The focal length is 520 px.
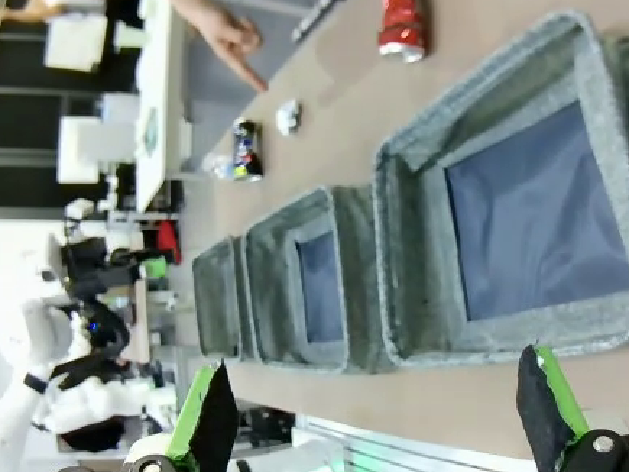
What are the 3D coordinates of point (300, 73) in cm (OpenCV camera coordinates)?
(-2.7, -27.0, 85.3)

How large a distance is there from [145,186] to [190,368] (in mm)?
878

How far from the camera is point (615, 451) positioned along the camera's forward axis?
0.277 ft

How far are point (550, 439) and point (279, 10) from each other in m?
3.277

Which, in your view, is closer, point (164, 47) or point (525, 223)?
point (525, 223)

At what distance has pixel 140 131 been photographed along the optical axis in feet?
7.592

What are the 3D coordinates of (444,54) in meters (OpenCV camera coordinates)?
(0.137, -0.195, 0.532)

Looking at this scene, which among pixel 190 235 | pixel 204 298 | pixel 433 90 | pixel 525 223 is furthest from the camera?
pixel 190 235

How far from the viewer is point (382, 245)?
1.669 feet

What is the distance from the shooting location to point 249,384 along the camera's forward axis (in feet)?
3.497

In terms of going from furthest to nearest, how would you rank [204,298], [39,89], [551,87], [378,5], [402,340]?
[39,89], [204,298], [378,5], [402,340], [551,87]

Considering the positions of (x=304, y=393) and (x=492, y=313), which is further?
(x=304, y=393)

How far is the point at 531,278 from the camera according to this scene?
1.382 ft

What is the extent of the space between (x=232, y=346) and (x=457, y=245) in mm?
735

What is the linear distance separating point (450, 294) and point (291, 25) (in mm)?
2737

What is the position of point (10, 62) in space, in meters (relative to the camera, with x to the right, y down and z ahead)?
(-3.860, -2.133, 5.646)

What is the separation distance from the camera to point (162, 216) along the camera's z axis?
5713mm

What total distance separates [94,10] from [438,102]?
5.629 metres

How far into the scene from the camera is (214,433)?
0.125m

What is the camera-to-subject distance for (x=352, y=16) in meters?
0.703

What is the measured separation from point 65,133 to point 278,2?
252.8 centimetres

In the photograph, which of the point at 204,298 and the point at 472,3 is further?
the point at 204,298

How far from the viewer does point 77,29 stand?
5.299m
